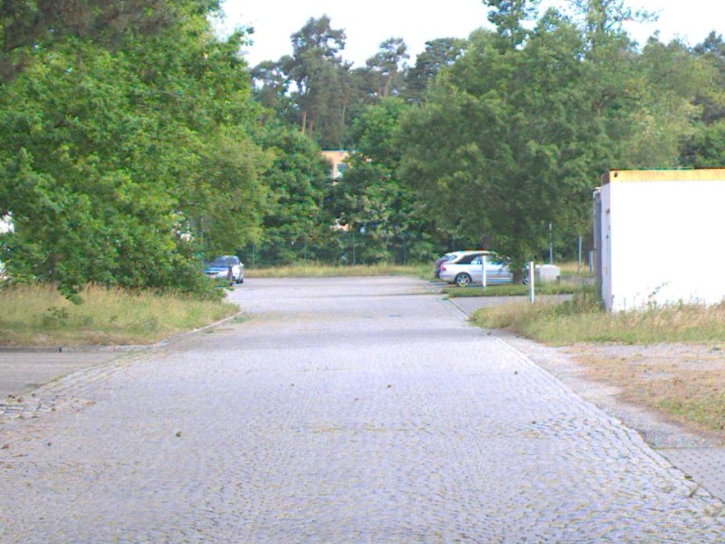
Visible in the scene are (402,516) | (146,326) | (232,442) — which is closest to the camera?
(402,516)

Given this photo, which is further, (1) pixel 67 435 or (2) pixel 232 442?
(1) pixel 67 435

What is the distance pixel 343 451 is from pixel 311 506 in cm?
477

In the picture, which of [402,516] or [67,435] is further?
[67,435]

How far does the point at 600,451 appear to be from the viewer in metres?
21.3

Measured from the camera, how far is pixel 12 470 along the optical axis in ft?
67.4

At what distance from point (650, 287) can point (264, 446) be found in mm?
26369

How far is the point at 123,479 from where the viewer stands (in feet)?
64.3

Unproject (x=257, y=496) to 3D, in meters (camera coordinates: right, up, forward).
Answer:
(-0.66, -1.41, 17.86)

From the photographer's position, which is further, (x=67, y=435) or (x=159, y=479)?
(x=67, y=435)

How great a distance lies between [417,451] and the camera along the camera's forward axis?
21615 millimetres

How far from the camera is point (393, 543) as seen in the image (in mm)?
14992

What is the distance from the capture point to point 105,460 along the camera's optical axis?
21.2 meters

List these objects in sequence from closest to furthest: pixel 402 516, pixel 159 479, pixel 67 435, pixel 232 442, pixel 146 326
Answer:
pixel 402 516, pixel 159 479, pixel 232 442, pixel 67 435, pixel 146 326

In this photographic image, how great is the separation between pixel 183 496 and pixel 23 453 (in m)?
5.21

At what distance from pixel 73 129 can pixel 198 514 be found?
3094 centimetres

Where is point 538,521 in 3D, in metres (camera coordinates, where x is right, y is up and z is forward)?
(1.00, -1.41, 15.95)

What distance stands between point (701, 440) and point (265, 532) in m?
7.32

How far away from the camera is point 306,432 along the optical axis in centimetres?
2400

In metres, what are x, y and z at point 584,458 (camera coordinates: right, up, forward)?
(1.63, -1.36, 20.56)

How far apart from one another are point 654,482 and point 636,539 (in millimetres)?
3646

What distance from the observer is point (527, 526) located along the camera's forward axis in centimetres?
1578

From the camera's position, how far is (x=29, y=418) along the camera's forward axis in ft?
89.8
